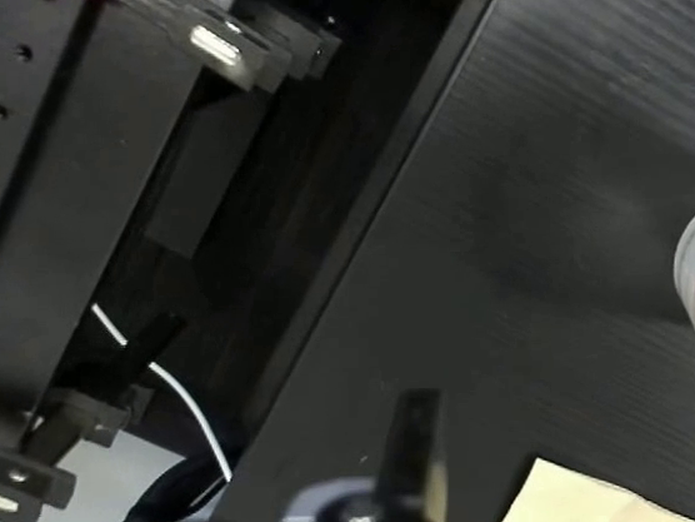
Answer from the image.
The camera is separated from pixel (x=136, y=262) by 52.8 inches.
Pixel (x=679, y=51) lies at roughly 14.9 inches from the camera.
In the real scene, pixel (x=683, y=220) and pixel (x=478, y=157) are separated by 3.8 inches, point to point.
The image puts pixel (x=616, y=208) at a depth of 15.6 inches.
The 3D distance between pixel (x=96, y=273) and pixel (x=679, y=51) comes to 10.4 inches.
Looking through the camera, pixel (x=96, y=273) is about 16.3 inches away.
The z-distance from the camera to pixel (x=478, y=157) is 15.7 inches.
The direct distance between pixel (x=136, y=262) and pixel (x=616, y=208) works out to 40.5 inches.
